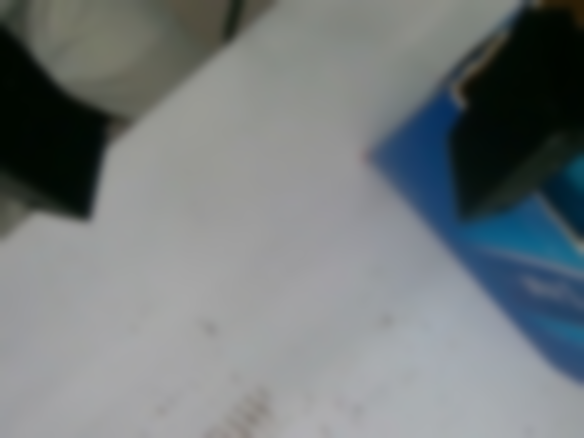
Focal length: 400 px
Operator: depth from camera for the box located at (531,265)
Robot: I'd estimate 0.209 m.
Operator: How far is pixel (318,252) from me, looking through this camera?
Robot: Roughly 0.320 m from the viewpoint.
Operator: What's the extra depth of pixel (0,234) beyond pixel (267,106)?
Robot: By about 0.132 m.
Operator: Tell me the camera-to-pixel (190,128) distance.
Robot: 0.323 m or so.
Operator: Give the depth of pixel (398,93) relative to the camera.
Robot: About 0.321 m from the camera.
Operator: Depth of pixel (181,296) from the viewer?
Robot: About 0.320 m.
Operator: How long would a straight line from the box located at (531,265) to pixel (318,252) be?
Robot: That's roughly 0.157 m.
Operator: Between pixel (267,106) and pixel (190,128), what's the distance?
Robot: approx 0.064 m
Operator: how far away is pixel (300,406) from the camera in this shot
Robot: Looks like 0.318 m.
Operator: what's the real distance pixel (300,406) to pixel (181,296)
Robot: Somewhere around 0.130 m.
